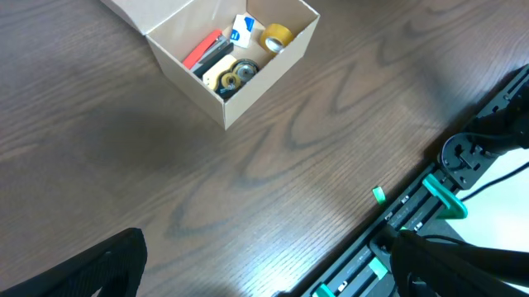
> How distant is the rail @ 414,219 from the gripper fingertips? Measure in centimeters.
About 37.5cm.
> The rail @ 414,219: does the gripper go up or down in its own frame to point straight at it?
Down.
